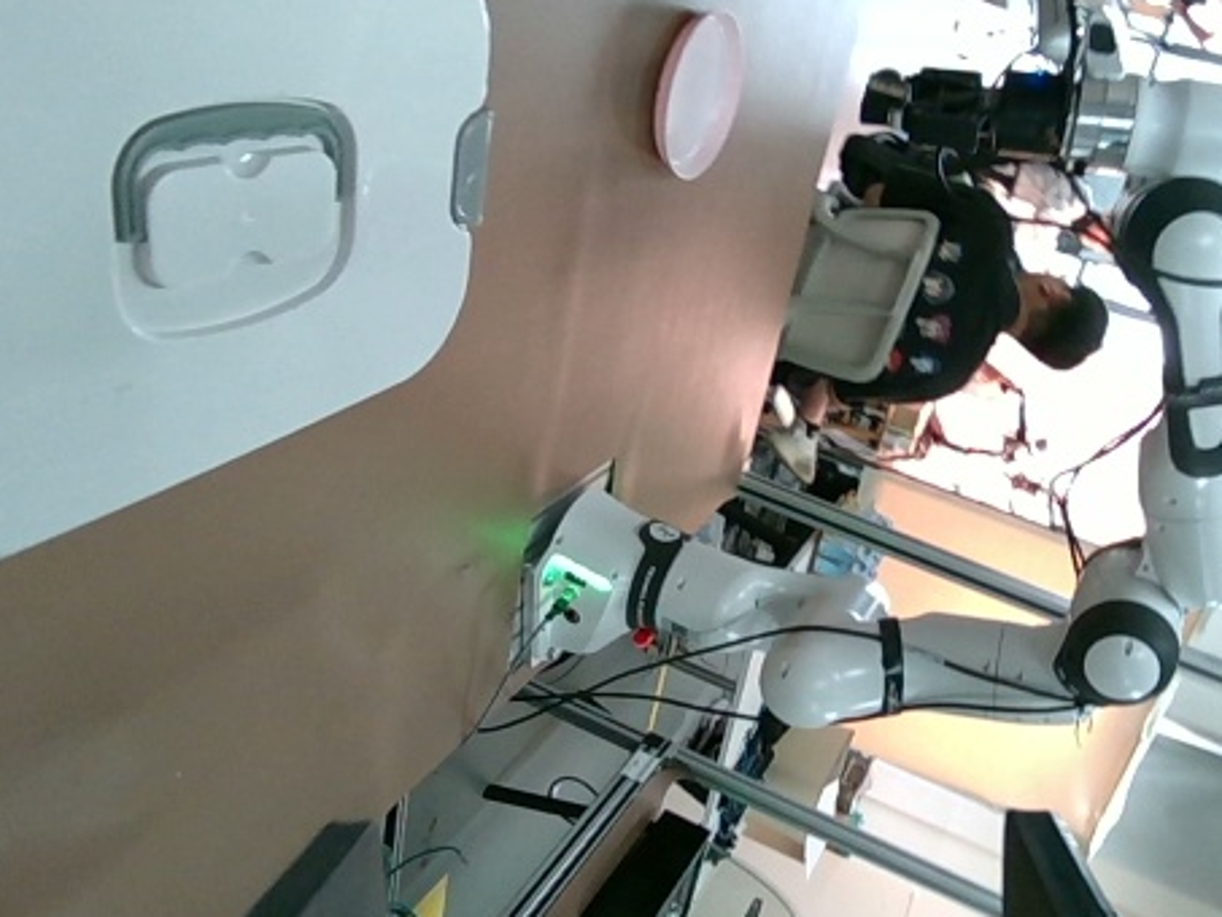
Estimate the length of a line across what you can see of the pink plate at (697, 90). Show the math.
Physical size ≈ 17.5 cm
Edges: (680, 176), (716, 13)
Size in the image = √((716 - 680)² + (176 - 13)²) = 167 px
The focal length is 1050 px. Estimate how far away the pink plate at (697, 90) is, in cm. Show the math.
Depth = focal length · physical size / size in the image = 1050 · 17.5 / 167 = 110.0 cm
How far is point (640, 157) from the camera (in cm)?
108.6
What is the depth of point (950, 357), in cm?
236.0
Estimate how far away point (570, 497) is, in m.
1.22
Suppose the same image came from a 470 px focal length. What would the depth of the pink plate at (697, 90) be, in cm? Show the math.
Depth = focal length · physical size / size in the image = 470 · 17.5 / 167 = 49.3 cm
